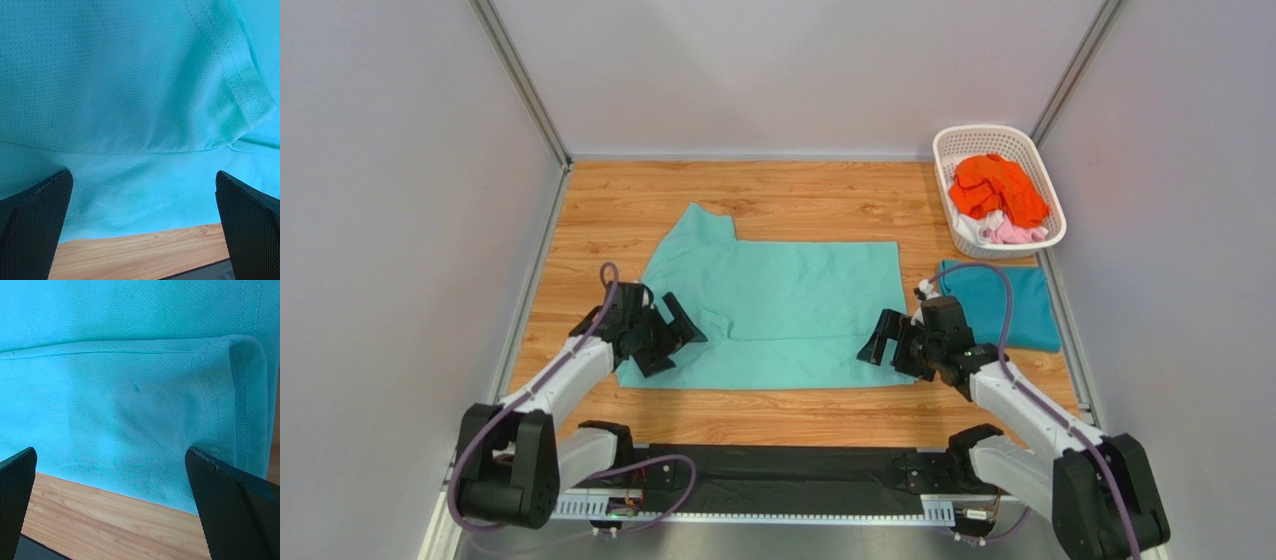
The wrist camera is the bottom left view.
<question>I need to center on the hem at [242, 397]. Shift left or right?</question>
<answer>Should be right.</answer>
